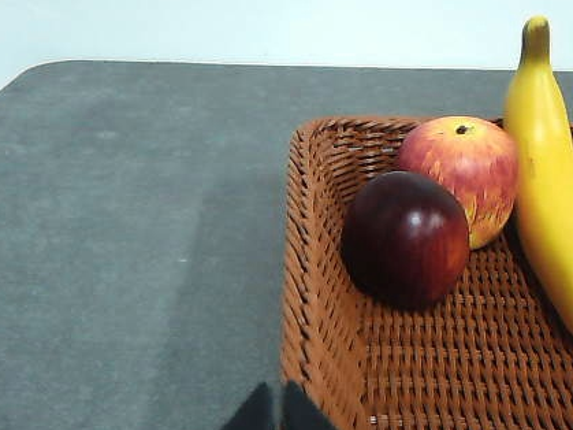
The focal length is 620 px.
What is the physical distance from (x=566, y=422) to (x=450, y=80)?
0.498 meters

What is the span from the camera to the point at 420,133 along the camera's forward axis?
1.179 feet

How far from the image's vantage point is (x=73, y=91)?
642 mm

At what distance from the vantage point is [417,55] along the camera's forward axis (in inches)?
28.08

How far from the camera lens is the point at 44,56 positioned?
70.5 cm

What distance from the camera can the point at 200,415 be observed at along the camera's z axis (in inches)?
10.45

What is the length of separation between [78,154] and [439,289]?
1.054 feet

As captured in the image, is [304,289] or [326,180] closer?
[304,289]

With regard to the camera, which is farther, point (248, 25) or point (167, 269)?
point (248, 25)

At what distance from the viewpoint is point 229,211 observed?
425 millimetres

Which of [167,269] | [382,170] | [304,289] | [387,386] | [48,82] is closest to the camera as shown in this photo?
[304,289]

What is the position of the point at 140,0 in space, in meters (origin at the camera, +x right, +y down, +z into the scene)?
(-0.156, -0.228, 0.677)

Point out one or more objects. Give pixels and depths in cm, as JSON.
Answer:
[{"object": "wicker basket", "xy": [378, 389], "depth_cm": 27.1}]

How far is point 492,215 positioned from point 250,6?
432mm

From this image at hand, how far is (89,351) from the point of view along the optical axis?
0.300m

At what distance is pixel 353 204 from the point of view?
319 mm

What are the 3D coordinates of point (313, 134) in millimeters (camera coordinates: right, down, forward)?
(17, -49, 388)

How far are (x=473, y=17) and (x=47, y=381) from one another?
59.3cm
